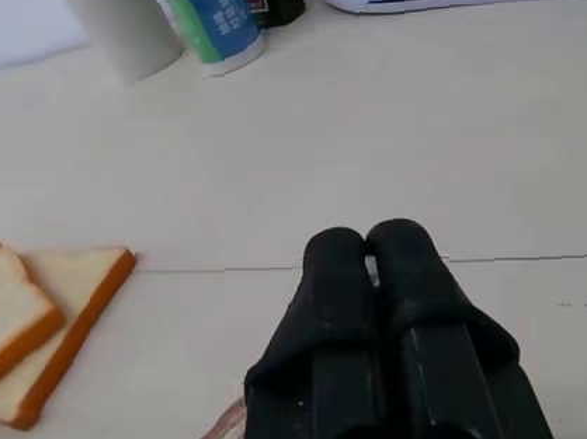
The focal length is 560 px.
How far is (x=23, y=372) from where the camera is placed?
0.28 meters

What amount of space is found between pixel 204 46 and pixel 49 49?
0.39m

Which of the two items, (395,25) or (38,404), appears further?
(395,25)

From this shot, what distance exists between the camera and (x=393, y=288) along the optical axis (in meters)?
0.08

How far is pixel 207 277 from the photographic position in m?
0.30

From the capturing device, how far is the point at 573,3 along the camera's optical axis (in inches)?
13.70

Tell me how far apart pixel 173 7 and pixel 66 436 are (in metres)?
0.33

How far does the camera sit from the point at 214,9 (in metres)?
0.44

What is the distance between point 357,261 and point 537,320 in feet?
0.49

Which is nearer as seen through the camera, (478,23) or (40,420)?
(40,420)

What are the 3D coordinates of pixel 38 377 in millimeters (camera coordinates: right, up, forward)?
(-124, -77, 276)

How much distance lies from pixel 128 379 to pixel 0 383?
0.229 ft

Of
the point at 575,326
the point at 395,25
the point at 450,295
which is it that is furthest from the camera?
the point at 395,25

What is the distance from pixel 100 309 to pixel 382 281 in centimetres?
25.9

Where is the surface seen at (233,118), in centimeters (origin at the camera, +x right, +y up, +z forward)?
(-4.4, 7.6, 41.6)

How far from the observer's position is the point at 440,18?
1.313 feet

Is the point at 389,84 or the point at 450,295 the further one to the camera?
the point at 389,84

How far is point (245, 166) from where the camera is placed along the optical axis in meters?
0.36

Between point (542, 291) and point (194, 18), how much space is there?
1.152 feet

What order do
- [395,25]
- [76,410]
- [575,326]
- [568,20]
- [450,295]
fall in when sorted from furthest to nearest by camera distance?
[395,25]
[568,20]
[76,410]
[575,326]
[450,295]

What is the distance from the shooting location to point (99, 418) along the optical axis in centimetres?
25.6

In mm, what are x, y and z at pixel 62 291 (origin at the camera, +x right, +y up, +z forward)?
(-130, -40, 318)

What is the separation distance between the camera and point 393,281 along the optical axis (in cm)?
7.7
